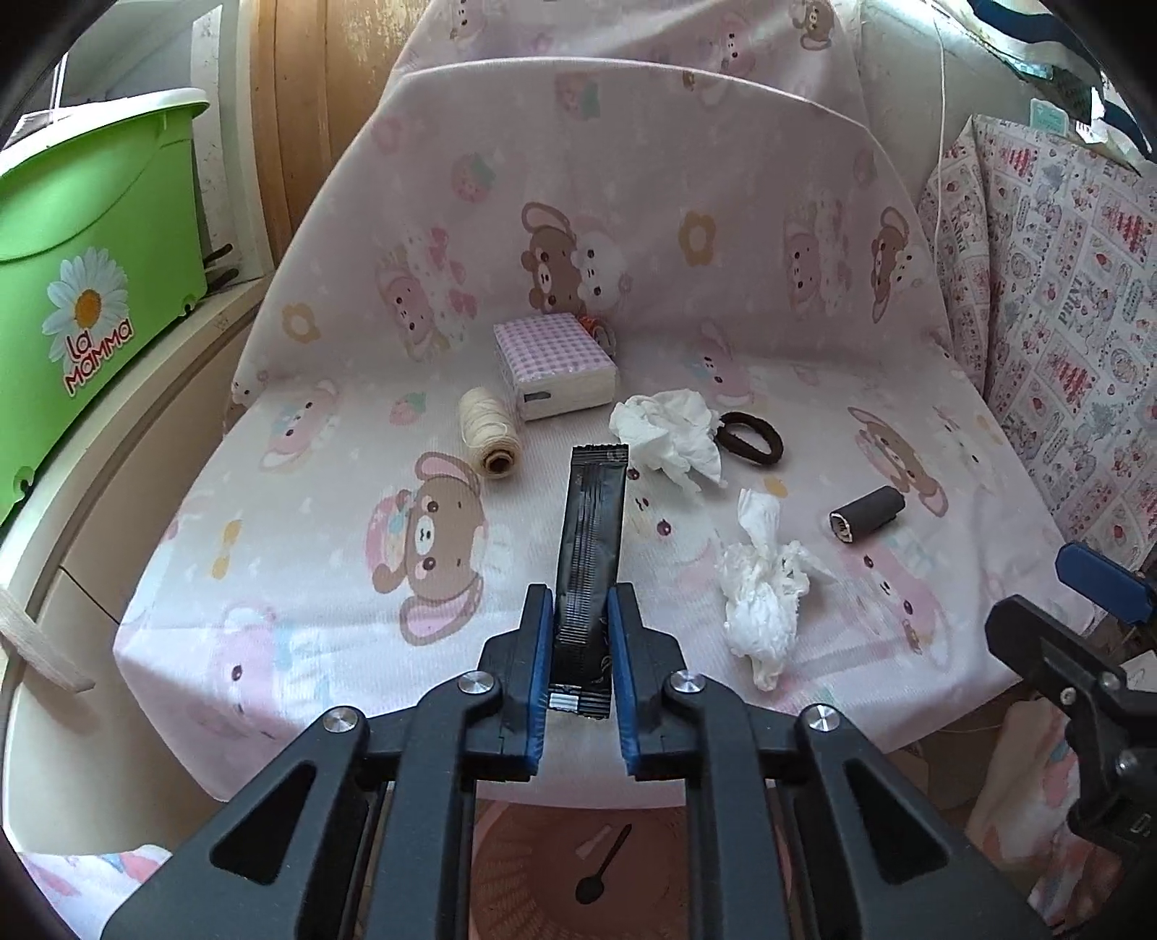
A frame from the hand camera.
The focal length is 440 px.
Prompt: Does the long black wrapper at pixel (592, 535) fit in 44 mm of space side to side? Answer yes or no.
Response: Yes.

Prompt: If you measured from the camera, would the checked tissue pack at pixel (553, 365) or the long black wrapper at pixel (592, 535) be closer?
Response: long black wrapper

Prompt: Distance, the long black wrapper at pixel (592, 535) to the pink cloth-covered seat at pixel (304, 549), in mm? No need to be exact.
Response: 125

Prompt: Quick one: depth of the dark roll at pixel (864, 513), in mm? No need to be exact.
Response: 175

